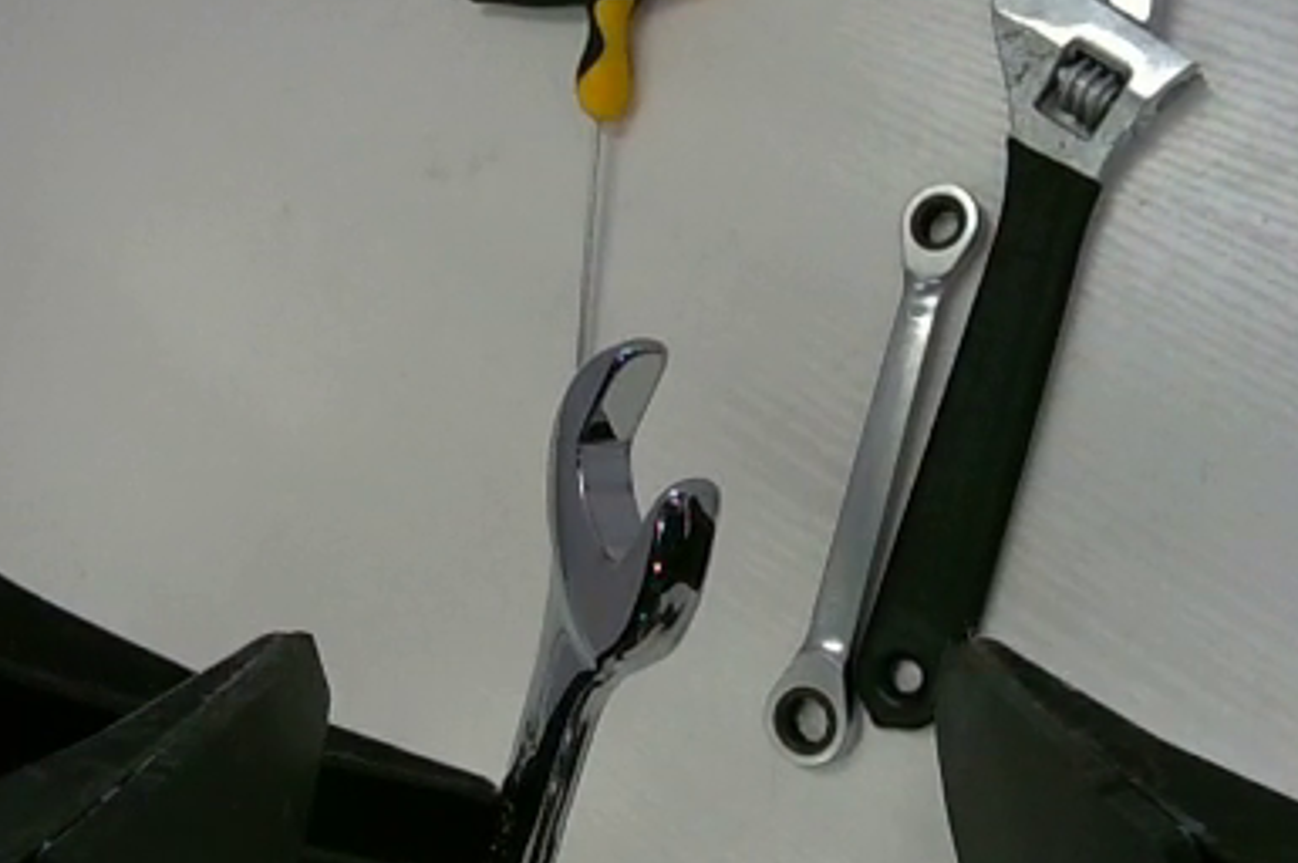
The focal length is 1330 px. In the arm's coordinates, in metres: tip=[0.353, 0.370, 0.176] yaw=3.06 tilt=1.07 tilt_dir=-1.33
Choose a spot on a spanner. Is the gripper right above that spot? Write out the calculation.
Spanner: pixel (810, 702)
Going straight down, the gripper lands at: (622, 665)
Error right in the image ≈ -0.051 m (as if seen from straight overhead; perspective puts the point's pixel right of the landing spot)
Error up in the image ≈ -0.010 m
Image right, in the arm's axes = (cos(yaw), sin(yaw)) = (cos(3.06), sin(3.06)) = (-0.997, 0.082)
Image up, in the arm's axes = (-sin(yaw), cos(yaw)) = (-0.082, -0.997)
Move = error right · image right + error up · image up = -0.051 · (-0.997, 0.082) + (-0.010) · (-0.082, -0.997) = (0.052, 0.006) m
Goal = tip + move = (0.353, 0.370) + (0.052, 0.006) = (0.405, 0.376) m
Length of the move = √(0.052² + 0.006²) = 0.052 m
Lined up (within 0.02 m)? 0.052 ≥ 0.02, so no
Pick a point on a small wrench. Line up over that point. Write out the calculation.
Small wrench: pixel (1087, 72)
Going straight down, the gripper lands at: (622, 665)
Error right in the image ≈ 0.023 m
Error up in the image ≈ 0.125 m
Image right, in the arm's axes = (cos(yaw), sin(yaw)) = (cos(3.06), sin(3.06)) = (-0.997, 0.082)
Image up, in the arm's axes = (-sin(yaw), cos(yaw)) = (-0.082, -0.997)
Move = error right · image right + error up · image up = 0.023 · (-0.997, 0.082) + 0.125 · (-0.082, -0.997) = (-0.033, -0.123) m
Goal = tip + move = (0.353, 0.370) + (-0.033, -0.123) = (0.320, 0.247) m
Length of the move = √((-0.033)² + (-0.123)²) = 0.127 m
Already lined up (within 0.02 m)? 0.127 ≥ 0.02, so no
